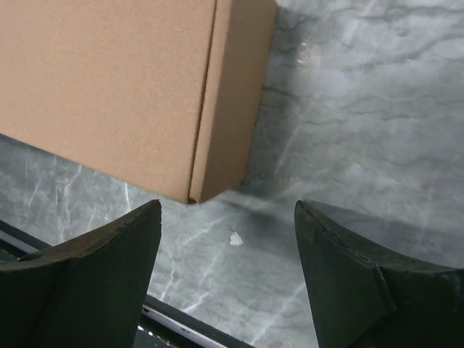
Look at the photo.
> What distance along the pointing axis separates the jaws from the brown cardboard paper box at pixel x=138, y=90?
about 0.8in
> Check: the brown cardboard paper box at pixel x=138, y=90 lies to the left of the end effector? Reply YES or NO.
YES
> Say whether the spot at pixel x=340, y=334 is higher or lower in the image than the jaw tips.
lower
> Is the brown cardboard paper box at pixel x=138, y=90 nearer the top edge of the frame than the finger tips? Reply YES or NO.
YES
